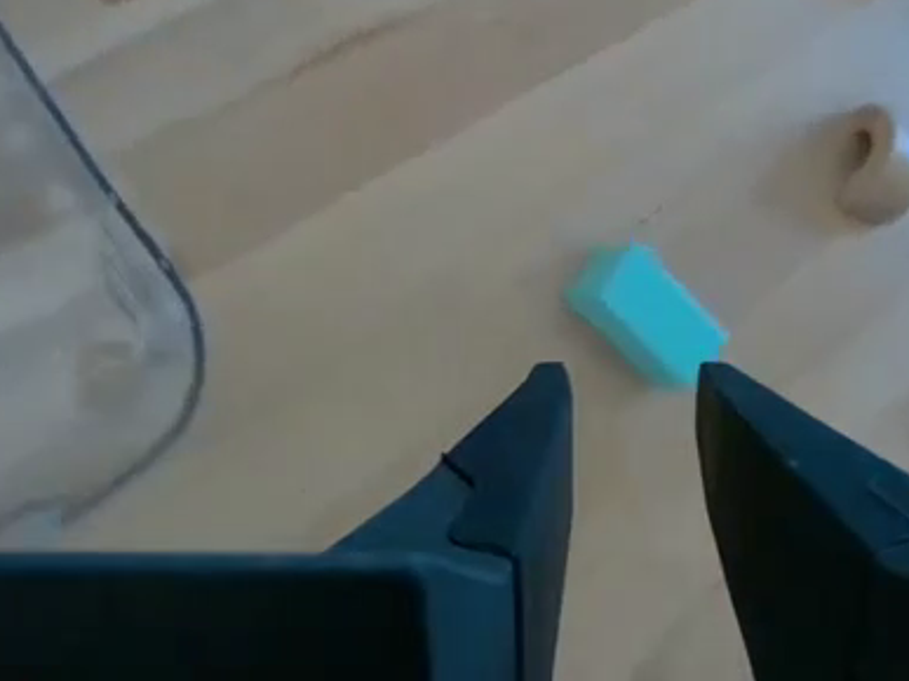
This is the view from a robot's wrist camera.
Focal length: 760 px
The distance between the lens and the mint-teal rectangular wooden block is 12 in.
The mint-teal rectangular wooden block lies to the gripper's right.
